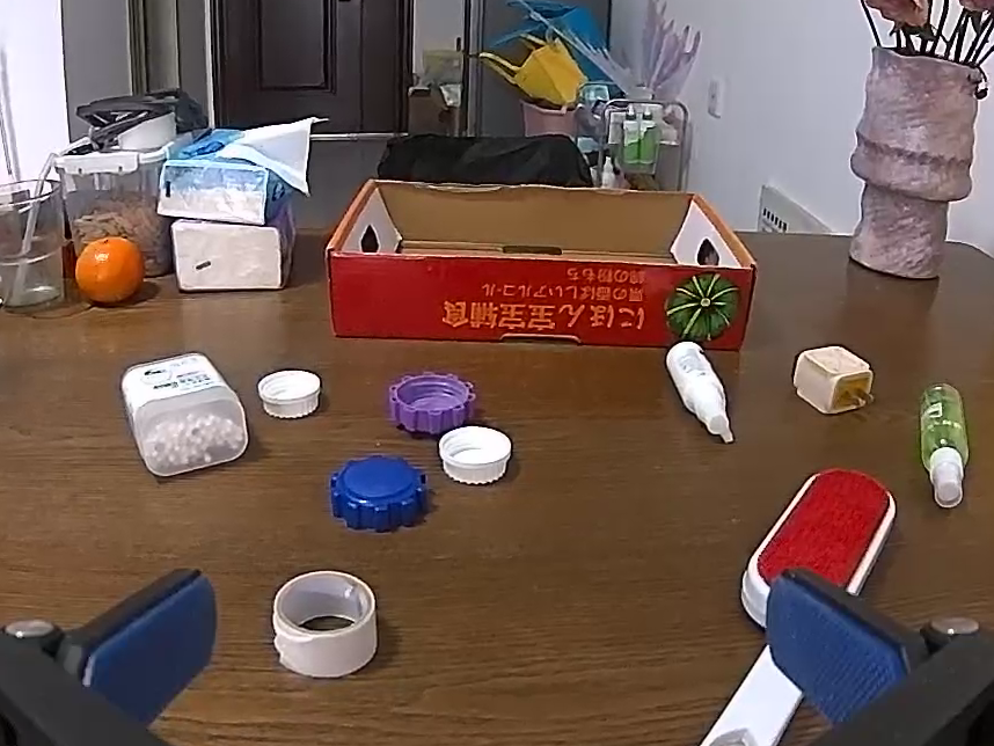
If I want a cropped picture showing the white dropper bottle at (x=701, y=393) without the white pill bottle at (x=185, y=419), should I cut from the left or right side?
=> Left.
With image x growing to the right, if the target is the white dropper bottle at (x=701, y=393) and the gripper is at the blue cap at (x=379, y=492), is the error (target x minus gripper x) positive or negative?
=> Positive.
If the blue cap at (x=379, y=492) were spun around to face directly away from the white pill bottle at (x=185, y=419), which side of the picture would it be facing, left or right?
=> Right.
